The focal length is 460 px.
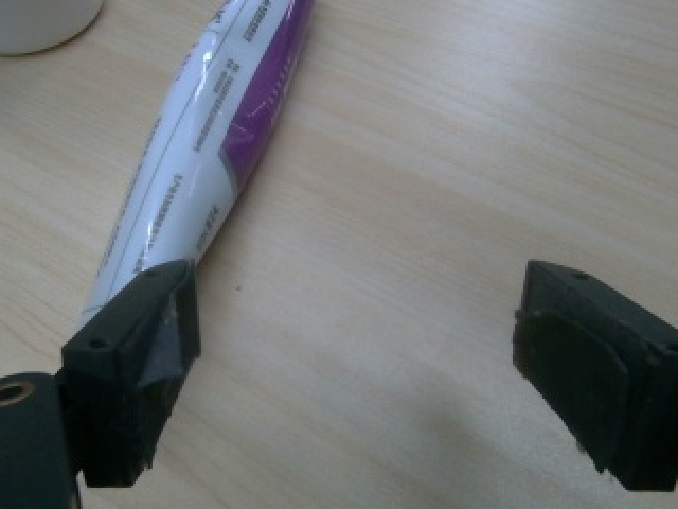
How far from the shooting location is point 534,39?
208 mm

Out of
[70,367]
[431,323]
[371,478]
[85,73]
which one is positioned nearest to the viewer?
[70,367]

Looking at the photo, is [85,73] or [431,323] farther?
[85,73]

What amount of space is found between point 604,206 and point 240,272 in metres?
0.128

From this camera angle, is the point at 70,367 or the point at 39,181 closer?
the point at 70,367

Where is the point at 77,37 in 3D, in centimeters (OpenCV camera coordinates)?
(-12.2, -10.2, 20.8)

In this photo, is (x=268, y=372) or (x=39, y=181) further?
(x=39, y=181)

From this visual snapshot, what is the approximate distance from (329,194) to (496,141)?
68 mm

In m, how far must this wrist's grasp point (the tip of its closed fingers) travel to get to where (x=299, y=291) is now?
0.038

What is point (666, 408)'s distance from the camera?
66mm

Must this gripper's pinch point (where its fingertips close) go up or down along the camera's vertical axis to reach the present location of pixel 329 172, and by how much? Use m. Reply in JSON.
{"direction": "up", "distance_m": 0.037}

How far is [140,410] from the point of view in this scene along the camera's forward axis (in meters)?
0.069

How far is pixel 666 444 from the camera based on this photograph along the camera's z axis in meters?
0.067

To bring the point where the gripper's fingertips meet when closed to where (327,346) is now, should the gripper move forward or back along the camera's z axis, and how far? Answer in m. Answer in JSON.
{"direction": "forward", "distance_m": 0.026}

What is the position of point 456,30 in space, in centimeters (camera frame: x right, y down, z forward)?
(5.3, -10.1, 21.0)

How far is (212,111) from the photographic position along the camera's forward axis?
0.147m

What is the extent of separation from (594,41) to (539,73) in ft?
0.116

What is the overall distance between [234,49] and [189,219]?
0.071m

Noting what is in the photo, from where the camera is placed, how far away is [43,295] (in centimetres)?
14.5

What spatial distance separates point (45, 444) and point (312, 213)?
119 millimetres

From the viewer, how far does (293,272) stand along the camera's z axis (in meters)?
0.150

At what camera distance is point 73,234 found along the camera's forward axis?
6.16 inches

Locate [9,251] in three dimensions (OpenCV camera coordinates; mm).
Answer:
(-114, -1, 153)

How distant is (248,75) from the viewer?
0.162 m

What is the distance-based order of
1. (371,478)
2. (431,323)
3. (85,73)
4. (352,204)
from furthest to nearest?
(85,73) > (352,204) > (431,323) > (371,478)

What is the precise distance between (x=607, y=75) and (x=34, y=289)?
0.234 metres

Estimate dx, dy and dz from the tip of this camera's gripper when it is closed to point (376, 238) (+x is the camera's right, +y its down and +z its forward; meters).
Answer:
(0.010, -0.012, 0.044)
